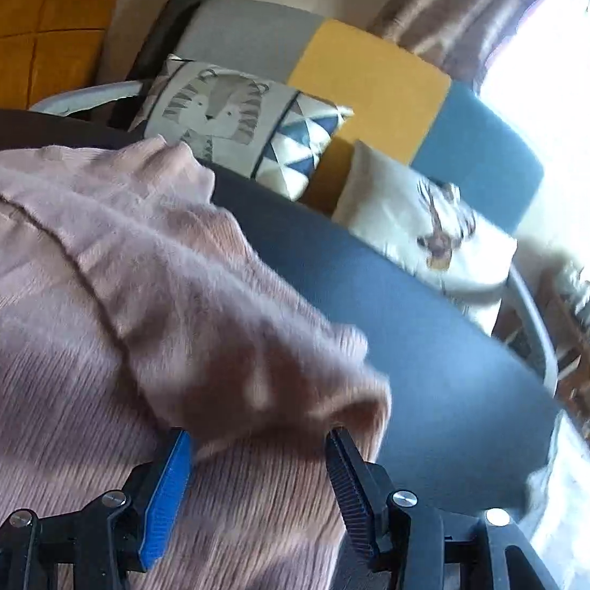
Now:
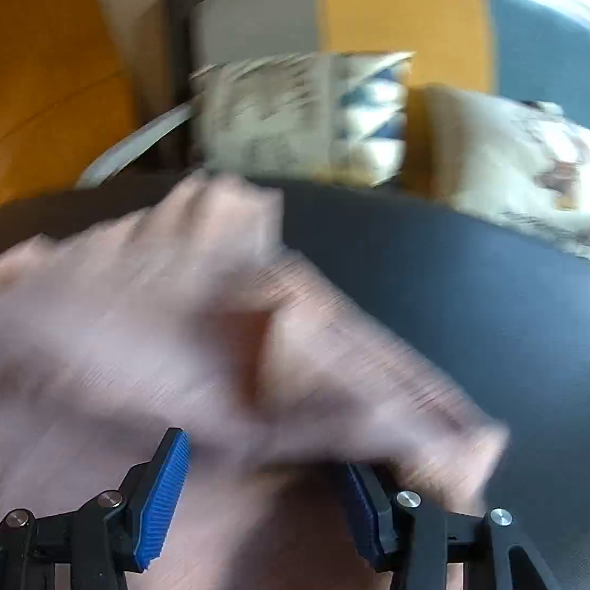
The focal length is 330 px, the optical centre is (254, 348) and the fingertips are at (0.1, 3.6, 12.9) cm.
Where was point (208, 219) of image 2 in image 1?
[167, 170]
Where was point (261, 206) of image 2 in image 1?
[210, 175]
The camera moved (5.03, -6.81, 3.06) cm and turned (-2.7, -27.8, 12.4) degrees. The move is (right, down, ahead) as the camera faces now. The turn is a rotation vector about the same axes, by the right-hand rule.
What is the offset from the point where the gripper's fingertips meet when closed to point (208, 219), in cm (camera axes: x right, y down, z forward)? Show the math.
In image 1: (167, 170)
Lens distortion: too large to triangulate
Depth by eye ≈ 23.8 cm
Right of the camera ≈ -3.5 cm
Down from the camera ≈ -9.9 cm
From the fingertips = (right, down, depth) - fingertips = (-3.5, -9.9, 23.8) - (0.1, 3.6, 12.9) = (-3.6, -13.5, 10.9) cm
Between the fingers? no
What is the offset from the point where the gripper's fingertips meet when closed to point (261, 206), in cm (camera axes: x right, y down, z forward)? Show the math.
In image 1: (210, 175)
Lens distortion: too large to triangulate
Depth by eye ≈ 24.3 cm
Right of the camera ≈ 0.5 cm
Down from the camera ≈ -11.3 cm
From the fingertips = (right, down, depth) - fingertips = (0.5, -11.3, 24.3) - (0.1, 3.6, 12.9) = (0.4, -14.9, 11.4) cm
Between the fingers? no
